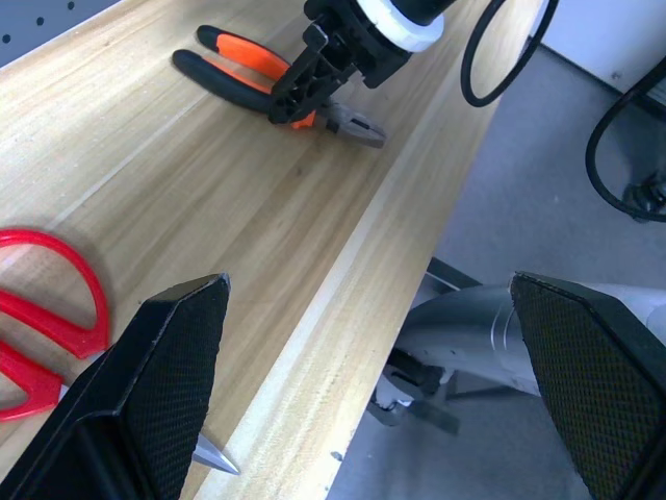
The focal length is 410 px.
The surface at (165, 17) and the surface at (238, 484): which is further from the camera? surface at (165, 17)
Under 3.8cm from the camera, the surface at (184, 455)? No.
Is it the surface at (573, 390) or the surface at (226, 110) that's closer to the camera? surface at (573, 390)
